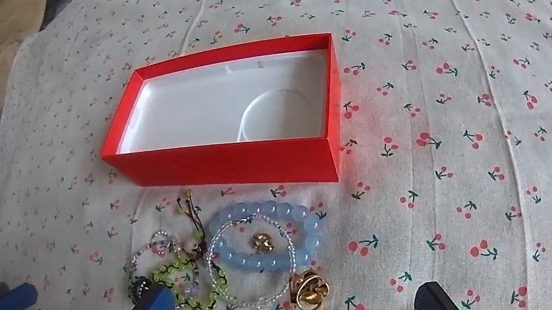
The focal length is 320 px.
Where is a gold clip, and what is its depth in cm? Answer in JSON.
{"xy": [309, 289], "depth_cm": 19.5}
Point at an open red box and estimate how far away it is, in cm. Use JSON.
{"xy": [228, 161], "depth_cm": 20.3}
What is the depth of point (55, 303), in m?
0.239
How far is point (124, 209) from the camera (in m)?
0.251
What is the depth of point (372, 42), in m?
0.249
